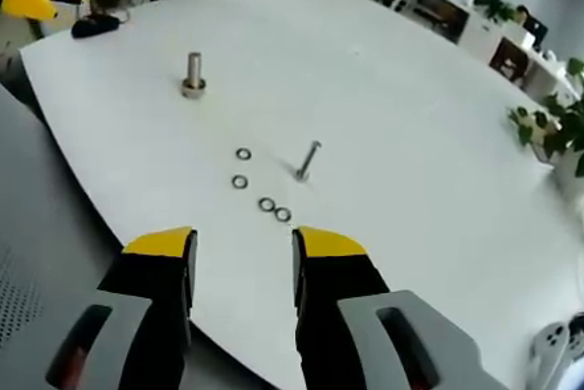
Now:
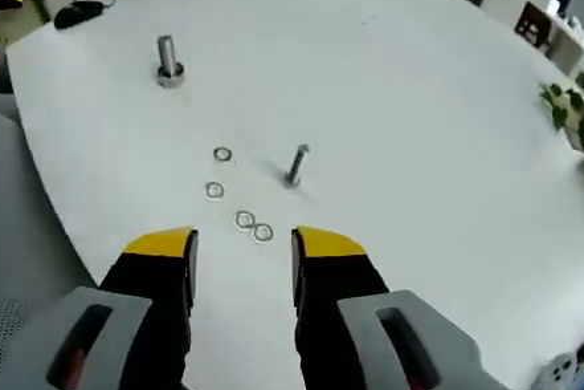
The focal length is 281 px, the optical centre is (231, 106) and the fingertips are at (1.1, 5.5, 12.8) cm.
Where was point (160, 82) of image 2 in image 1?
[184, 93]
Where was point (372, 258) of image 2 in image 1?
[371, 257]
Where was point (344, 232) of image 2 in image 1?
[345, 232]
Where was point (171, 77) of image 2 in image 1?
[194, 89]
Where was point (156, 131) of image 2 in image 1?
[184, 134]
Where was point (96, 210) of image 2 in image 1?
[130, 198]
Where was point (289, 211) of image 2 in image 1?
[304, 199]
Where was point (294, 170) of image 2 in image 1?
[305, 166]
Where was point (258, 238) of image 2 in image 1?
[279, 219]
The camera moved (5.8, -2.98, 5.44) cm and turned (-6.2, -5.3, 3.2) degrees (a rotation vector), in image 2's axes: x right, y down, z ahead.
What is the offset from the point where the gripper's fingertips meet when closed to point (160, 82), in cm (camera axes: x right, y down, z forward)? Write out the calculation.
Same point in image 1: (184, 93)
Lens distortion: small
Without the rotation = (184, 93) rotated by (6.2, 5.3, -3.2) degrees = (209, 65)
Disparity in x = 209 − 160 = 49 px
Pixels from centre = 209 − 231 = -22 px
Depth = (focal length × move right − pixels from centre × move ahead) / disparity = (281 × 5.8 − (-22) × 5.44) / 49 = (1629.8 − (-119.68)) / 49 = 1749.48 / 49 = 35.7 cm
Right of the camera ≈ -9.3 cm
Down from the camera ≈ -3.1 cm
From the fingertips = (right, down, depth) − fingertips = (-9.3, -3.1, 35.7) − (1.1, 5.5, 12.8) = (-10.4, -8.6, 22.9) cm
Between the fingers? no
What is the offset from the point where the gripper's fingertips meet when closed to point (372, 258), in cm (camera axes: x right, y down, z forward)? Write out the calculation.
Same point in image 1: (371, 257)
Lens distortion: too large to triangulate
Depth ≈ 20.2 cm
Right of the camera ≈ 12.6 cm
Down from the camera ≈ 13.5 cm
From the fingertips = (right, down, depth) − fingertips = (12.6, 13.5, 20.2) − (1.1, 5.5, 12.8) = (11.5, 8.0, 7.4) cm
Between the fingers? no
